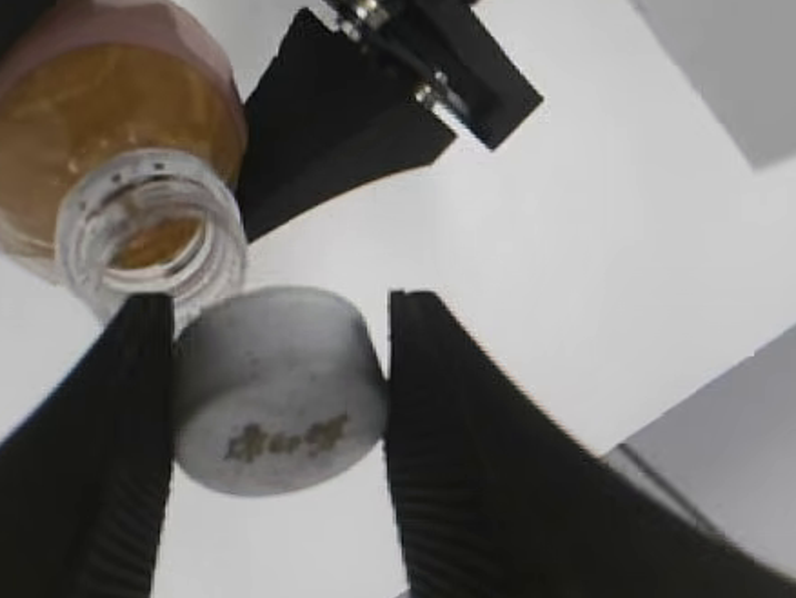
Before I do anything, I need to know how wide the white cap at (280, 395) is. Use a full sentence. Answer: For the white cap at (280, 395), the width is 2.6 centimetres.
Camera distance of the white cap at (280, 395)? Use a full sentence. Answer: In this image, the depth of the white cap at (280, 395) is roughly 10.5 centimetres.
